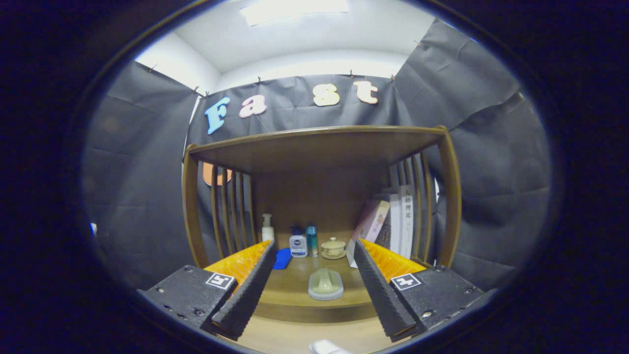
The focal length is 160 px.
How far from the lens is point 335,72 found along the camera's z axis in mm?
1160

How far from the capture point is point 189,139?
91.6 cm

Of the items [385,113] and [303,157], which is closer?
[303,157]

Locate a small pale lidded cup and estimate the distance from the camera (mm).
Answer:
(333, 248), 467 mm

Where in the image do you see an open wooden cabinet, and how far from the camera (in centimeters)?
[314,142], 28.6 centimeters

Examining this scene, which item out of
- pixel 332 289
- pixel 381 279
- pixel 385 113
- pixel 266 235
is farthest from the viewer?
pixel 385 113

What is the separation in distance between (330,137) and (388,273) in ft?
0.80

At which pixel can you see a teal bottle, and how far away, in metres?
(311,239), 0.516 metres

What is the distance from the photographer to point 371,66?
1153mm

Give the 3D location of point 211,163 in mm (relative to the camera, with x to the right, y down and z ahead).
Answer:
(-275, -47, 335)

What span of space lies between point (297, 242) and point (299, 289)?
0.23 meters

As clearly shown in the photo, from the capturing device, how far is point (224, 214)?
1.203 feet

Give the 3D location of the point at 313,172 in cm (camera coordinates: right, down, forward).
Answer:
(-2.1, -2.8, 57.5)

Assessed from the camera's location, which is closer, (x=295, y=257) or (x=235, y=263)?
(x=235, y=263)

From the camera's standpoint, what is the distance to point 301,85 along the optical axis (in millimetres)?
1050

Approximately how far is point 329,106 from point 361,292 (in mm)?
1167

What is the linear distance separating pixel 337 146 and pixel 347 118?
0.80m

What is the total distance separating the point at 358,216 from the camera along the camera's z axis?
0.55 m

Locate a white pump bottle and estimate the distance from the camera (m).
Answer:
(267, 228), 0.511 m

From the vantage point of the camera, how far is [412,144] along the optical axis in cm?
31.0

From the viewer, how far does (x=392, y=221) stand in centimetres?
38.7
